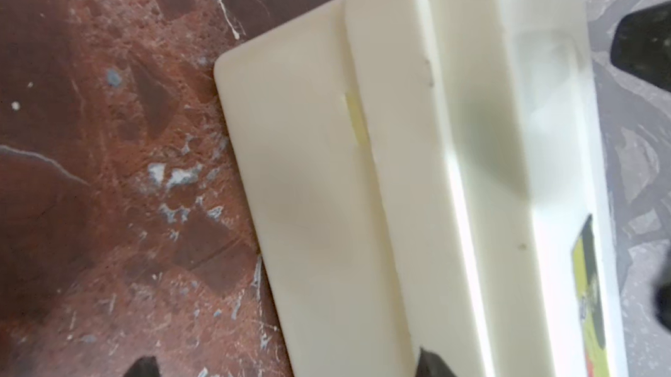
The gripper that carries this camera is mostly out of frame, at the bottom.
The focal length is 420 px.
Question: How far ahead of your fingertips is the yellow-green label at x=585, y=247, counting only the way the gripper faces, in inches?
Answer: Approx. 1.1 in

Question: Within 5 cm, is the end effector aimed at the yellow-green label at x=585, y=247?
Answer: No

